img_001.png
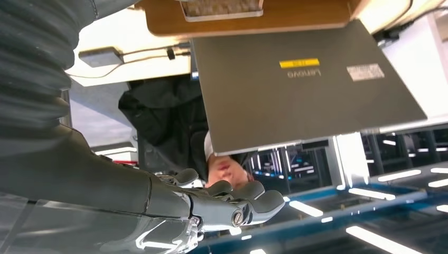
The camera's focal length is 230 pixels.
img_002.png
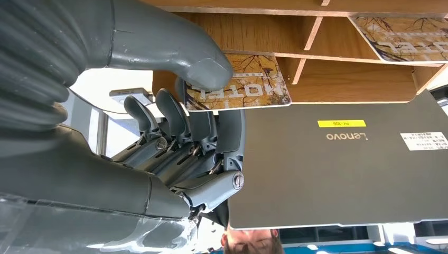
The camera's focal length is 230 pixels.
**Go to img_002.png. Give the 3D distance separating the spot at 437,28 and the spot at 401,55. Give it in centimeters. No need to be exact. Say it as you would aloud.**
four centimetres

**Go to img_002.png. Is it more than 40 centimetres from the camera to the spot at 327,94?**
no

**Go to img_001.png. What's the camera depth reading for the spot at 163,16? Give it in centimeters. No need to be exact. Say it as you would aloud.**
eighteen centimetres

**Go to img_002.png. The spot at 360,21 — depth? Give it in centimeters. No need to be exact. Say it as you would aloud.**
eleven centimetres

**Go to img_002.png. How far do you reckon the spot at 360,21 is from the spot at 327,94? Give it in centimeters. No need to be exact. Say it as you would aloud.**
six centimetres

